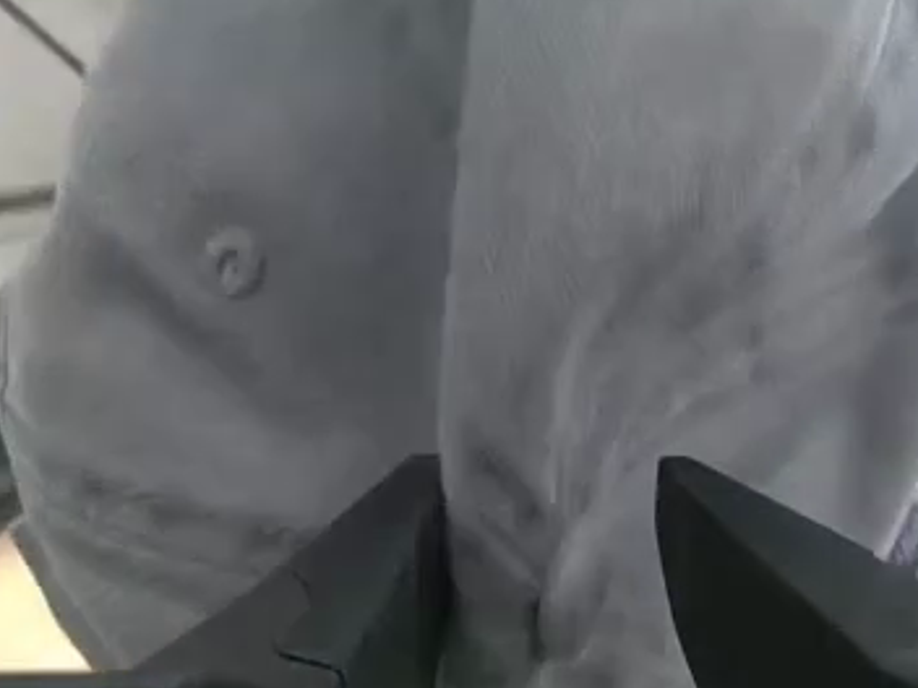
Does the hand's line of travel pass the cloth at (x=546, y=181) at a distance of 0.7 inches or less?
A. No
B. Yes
A. No
